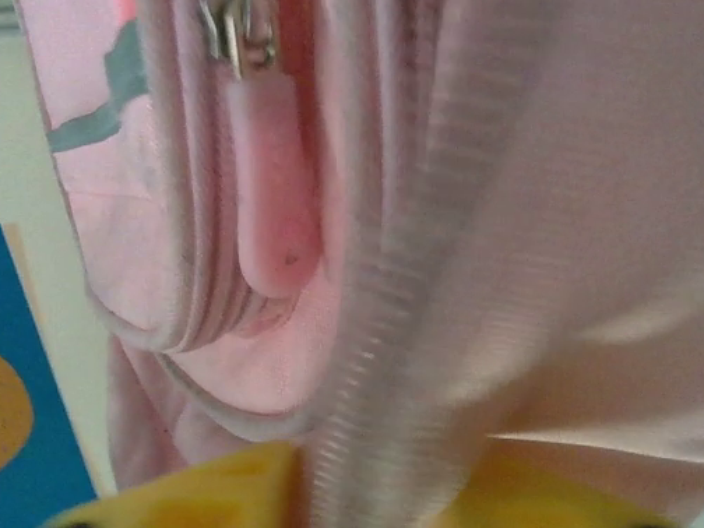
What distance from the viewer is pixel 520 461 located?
83mm

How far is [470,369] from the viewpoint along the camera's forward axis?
0.233 feet

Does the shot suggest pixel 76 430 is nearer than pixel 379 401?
No

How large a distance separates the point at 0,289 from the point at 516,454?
27.09 inches

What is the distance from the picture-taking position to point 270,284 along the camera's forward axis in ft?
0.324

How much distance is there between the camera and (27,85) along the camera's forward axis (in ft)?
2.163

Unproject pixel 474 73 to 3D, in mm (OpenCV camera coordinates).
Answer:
(13, -21, 60)

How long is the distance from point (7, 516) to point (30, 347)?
18.6 centimetres

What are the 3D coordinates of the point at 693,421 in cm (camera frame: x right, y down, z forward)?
(5.3, 2.4, 8.3)

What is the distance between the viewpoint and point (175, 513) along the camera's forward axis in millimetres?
72

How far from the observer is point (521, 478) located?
7.5cm

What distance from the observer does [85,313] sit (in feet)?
2.166

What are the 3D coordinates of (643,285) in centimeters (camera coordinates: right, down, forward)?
(3.8, 0.3, 7.1)

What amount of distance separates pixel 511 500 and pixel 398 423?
0.058ft

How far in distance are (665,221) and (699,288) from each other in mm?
12

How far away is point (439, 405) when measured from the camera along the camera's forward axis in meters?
0.071

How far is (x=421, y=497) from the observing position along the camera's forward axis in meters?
0.073

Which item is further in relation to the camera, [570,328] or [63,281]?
[63,281]

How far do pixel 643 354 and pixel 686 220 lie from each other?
21 millimetres
